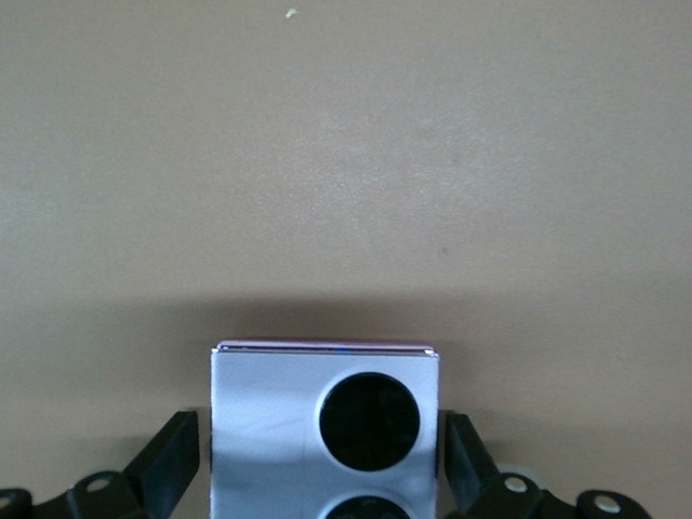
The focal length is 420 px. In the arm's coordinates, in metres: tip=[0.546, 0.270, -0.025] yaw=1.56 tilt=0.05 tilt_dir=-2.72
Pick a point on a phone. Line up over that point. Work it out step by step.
Phone: at (270, 406)
Going straight down, the gripper lands at: (323, 422)
Gap right in the picture ≈ -0.014 m
Gap up in the picture ≈ 0.018 m
Picture right, in the arm's axes = (cos(yaw), sin(yaw)) = (cos(1.56), sin(1.56)) = (0.011, 1.000)
Picture up, in the arm's axes = (-sin(yaw), cos(yaw)) = (-1.000, 0.011)
Move = gap right × picture right + gap up × picture up = -0.014 × (0.011, 1.000) + 0.018 × (-1.000, 0.011) = (-0.018, -0.014) m
Goal = tip + move = (0.546, 0.270) + (-0.018, -0.014) = (0.528, 0.256) m
Length of the move = √((-0.018)² + (-0.014)²) = 0.023 m
Already lined up (within 0.02 m)? 0.023 ≥ 0.02, so no
